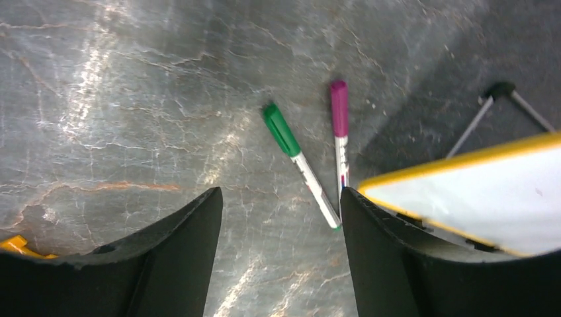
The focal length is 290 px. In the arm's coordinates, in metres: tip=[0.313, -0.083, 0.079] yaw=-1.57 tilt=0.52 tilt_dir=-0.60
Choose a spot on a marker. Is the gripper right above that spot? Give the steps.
Marker: at (275, 122)
Going straight down, the gripper lands at: (251, 143)
Error right in the picture ≈ 0.015 m
Error up in the picture ≈ 0.019 m
Picture right, in the arm's axes = (cos(yaw), sin(yaw)) = (cos(-1.57), sin(-1.57)) = (0.001, -1.000)
Picture up, in the arm's axes = (-sin(yaw), cos(yaw)) = (1.000, 0.001)
Move = error right × picture right + error up × picture up = 0.015 × (0.001, -1.000) + 0.019 × (1.000, 0.001) = (0.019, -0.015) m
Target = tip + move = (0.313, -0.083) + (0.019, -0.015) = (0.332, -0.098) m
Length of the move = √(0.019² + (-0.015)²) = 0.024 m
Lined up (within 0.02 m)? 0.024 ≥ 0.02, so no
